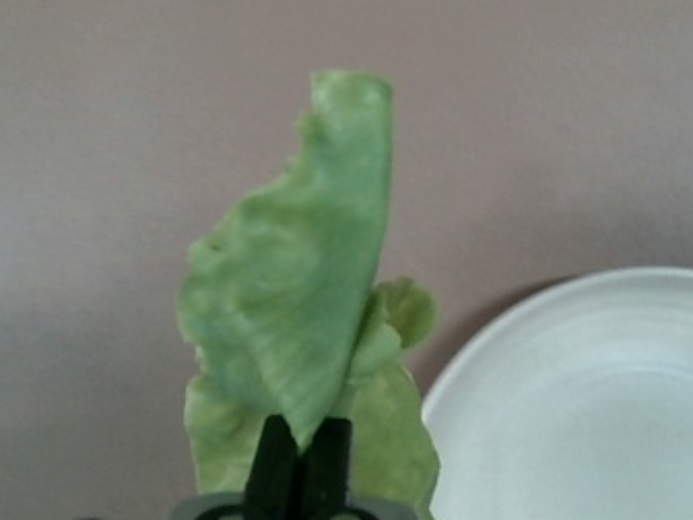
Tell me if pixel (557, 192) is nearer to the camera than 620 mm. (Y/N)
Y
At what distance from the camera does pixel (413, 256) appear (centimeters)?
approx. 32.6 cm
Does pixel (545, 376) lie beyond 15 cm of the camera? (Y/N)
Y
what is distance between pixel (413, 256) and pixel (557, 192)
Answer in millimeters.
approx. 64 mm
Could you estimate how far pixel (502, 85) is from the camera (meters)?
approx. 0.322 m
